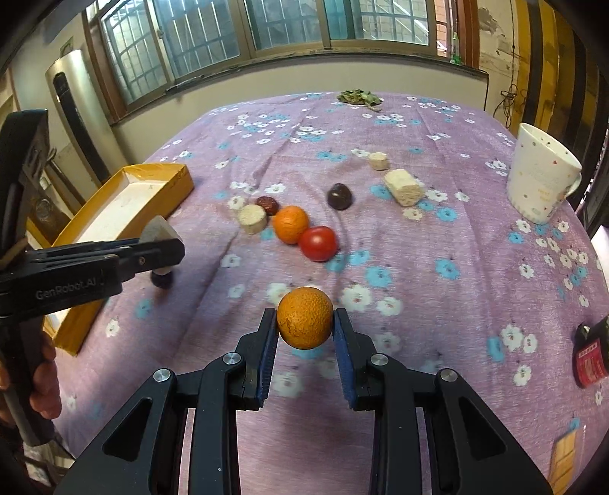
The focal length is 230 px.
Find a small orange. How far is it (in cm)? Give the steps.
Location: (305, 318)
Edges: (303, 349), (306, 286)
Size in the image = sqrt((306 - 303)**2 + (349 - 286)**2) = 63 px
Actual size ~ 3.1 cm
Distance from the camera = focal length * actual size / size in the image = 230 * 3.1 / 63 = 11.3 cm
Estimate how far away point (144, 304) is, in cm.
19.6
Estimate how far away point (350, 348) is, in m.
0.084
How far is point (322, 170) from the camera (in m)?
0.284
